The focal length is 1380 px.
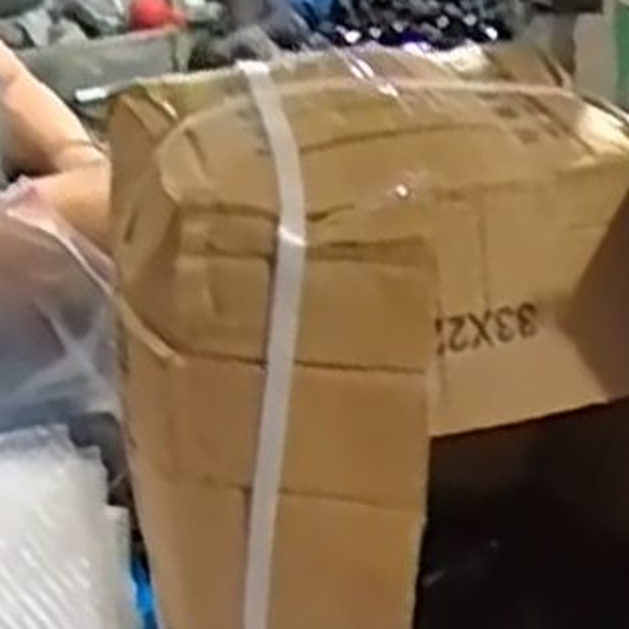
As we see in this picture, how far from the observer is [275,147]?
0.615m

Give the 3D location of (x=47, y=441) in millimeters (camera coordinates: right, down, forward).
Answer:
(-135, 65, 709)

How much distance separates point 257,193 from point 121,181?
116 mm

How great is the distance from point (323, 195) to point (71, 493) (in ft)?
0.675

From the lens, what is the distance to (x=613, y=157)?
0.628 metres

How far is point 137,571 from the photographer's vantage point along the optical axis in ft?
2.558

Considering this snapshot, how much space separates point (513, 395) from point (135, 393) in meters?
0.175

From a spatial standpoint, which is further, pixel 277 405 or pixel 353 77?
pixel 353 77

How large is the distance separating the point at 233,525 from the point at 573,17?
34.5 centimetres

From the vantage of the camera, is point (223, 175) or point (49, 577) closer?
point (223, 175)

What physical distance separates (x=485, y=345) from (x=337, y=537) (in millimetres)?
111

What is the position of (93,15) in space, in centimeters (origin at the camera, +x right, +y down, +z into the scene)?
(-31.5, -42.5, 206.3)

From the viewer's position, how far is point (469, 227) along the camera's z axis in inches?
24.38

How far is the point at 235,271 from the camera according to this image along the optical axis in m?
0.602

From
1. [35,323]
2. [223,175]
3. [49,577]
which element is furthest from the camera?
[35,323]

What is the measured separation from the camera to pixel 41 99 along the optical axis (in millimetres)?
1409

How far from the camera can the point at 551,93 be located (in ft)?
2.265

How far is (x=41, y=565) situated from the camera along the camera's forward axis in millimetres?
673

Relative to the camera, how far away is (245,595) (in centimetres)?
63.5

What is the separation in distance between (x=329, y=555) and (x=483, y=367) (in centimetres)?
11.2

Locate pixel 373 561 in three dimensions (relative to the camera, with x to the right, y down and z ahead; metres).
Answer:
(0.026, 0.111, 0.617)

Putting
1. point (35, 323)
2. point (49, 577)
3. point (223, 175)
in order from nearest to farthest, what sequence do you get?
point (223, 175) < point (49, 577) < point (35, 323)
